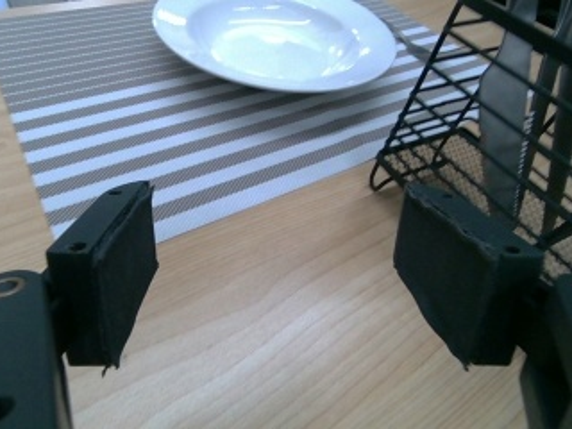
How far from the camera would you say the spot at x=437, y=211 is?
9.3 cm

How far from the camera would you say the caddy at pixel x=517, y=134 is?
19.5 cm

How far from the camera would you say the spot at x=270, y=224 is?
23.6 cm

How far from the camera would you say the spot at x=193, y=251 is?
21.4 cm

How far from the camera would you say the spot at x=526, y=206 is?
28.6 cm

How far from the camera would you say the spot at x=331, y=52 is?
36.6 cm

